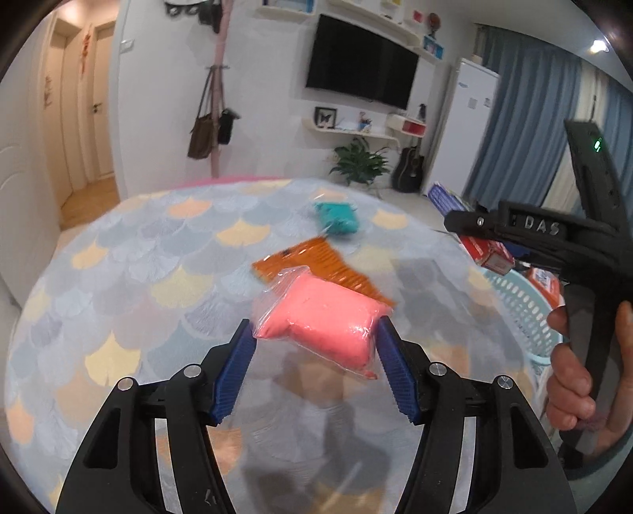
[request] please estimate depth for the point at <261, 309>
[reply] 12.5 centimetres
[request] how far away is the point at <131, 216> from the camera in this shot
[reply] 25.1 centimetres
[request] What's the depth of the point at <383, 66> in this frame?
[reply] 145.4 centimetres
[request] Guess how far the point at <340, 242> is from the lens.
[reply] 27.1 centimetres
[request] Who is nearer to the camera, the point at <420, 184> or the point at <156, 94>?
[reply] the point at <156, 94>
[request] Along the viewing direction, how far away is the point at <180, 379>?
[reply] 6.7 centimetres
